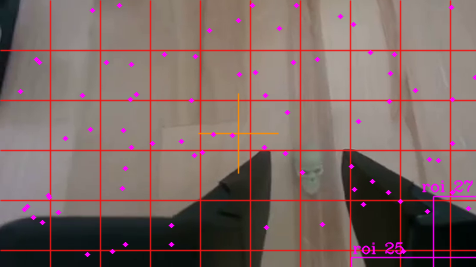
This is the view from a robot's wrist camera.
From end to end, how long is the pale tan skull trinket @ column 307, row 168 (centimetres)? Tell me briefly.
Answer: 2.5 centimetres end to end.
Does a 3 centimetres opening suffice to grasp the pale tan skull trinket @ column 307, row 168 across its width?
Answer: Yes
